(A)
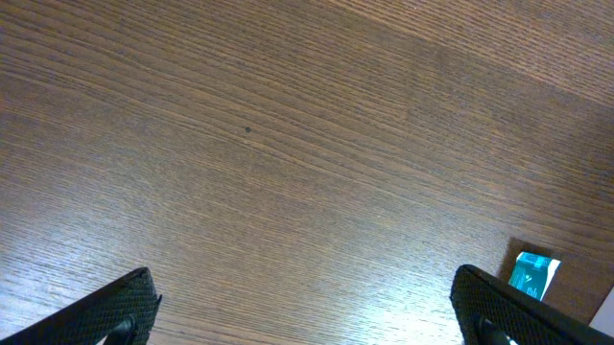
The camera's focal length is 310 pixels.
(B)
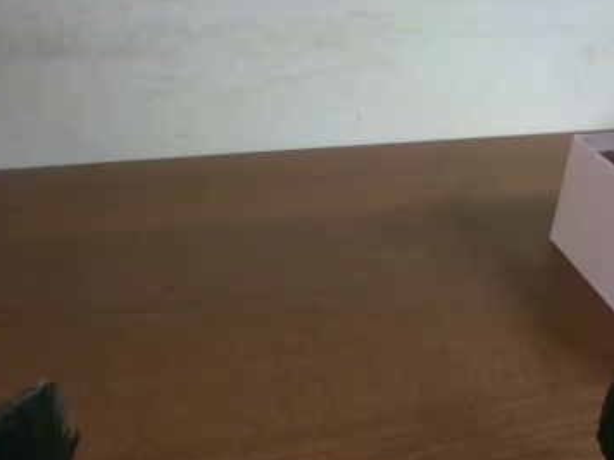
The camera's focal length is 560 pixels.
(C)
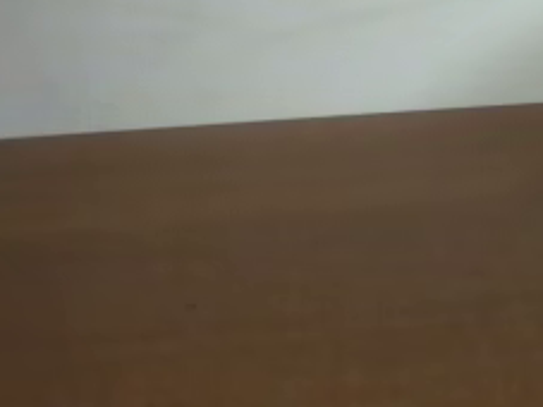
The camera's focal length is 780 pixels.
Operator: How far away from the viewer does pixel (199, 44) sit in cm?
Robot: 61.3 cm.
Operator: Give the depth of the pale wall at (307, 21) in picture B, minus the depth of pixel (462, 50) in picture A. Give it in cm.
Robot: 36.5 cm.
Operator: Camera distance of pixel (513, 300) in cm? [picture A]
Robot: 7.0 cm.
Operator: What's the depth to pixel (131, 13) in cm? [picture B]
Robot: 54.8 cm.
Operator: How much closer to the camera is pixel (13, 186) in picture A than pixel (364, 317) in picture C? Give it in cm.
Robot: 19.0 cm.
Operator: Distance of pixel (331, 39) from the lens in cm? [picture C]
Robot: 60.8 cm.
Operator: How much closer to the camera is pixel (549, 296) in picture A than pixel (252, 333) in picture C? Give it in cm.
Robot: 15.6 cm.
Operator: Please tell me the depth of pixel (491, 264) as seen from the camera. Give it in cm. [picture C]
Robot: 43.1 cm.
